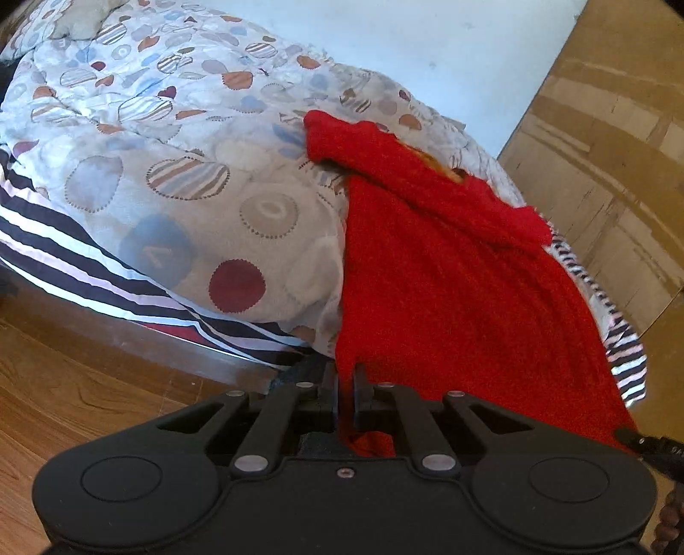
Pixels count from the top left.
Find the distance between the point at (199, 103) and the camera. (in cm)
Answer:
40.5
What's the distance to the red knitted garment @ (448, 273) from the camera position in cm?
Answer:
28.4
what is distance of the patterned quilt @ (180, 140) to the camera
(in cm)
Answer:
30.7
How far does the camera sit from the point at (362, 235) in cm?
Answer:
28.7
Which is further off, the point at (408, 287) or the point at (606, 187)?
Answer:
point at (606, 187)
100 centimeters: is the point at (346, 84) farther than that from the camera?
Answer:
No.
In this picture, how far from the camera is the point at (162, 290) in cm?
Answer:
25.9
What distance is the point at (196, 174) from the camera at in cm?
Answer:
27.2
